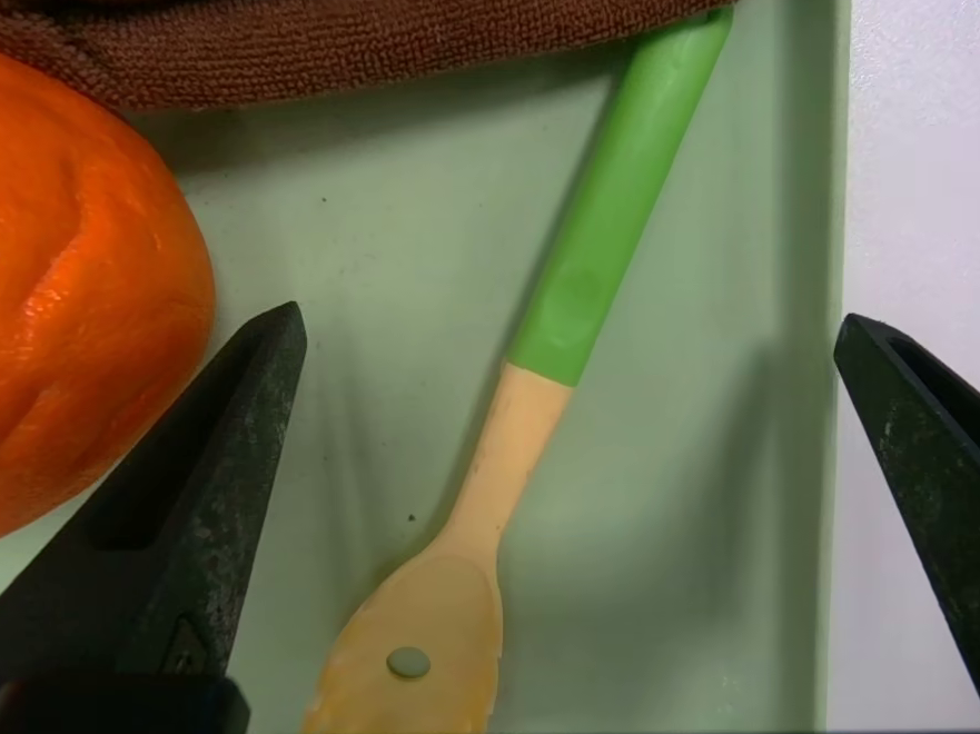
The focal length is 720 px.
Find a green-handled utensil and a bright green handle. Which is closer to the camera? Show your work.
Green-handled utensil: at (407, 683), depth ≈ 15.2 cm
Bright green handle: at (674, 60), depth ≈ 12.3 cm
Compare the depths: 12.3 < 15.2
Closer: bright green handle
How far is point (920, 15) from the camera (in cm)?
13.5
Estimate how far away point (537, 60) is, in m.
0.135
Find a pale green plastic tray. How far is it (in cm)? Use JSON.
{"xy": [377, 196], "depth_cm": 14.0}
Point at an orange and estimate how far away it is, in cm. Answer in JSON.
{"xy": [12, 271], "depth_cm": 8.3}
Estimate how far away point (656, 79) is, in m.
0.124
